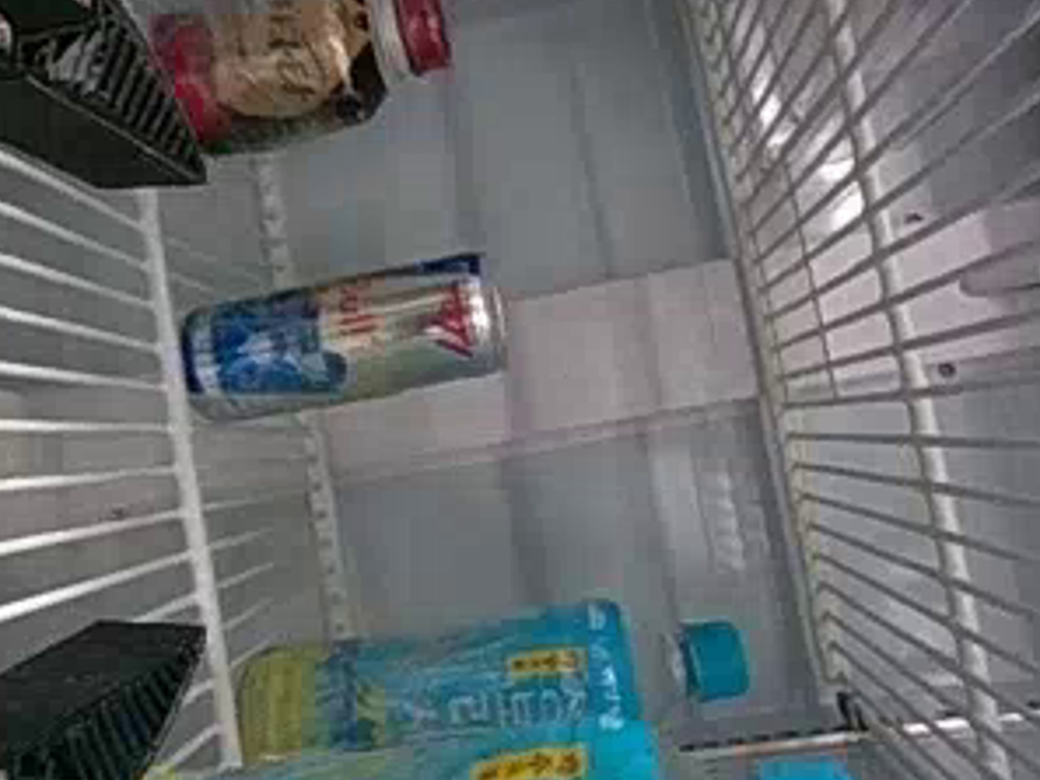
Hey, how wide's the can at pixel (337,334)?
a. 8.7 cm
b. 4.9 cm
b. 4.9 cm
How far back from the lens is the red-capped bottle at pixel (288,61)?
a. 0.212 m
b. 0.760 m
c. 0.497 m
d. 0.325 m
d. 0.325 m
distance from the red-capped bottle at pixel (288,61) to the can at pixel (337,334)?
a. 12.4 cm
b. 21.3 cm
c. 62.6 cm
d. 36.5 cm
a. 12.4 cm
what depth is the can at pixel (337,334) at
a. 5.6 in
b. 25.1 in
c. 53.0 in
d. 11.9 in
d. 11.9 in
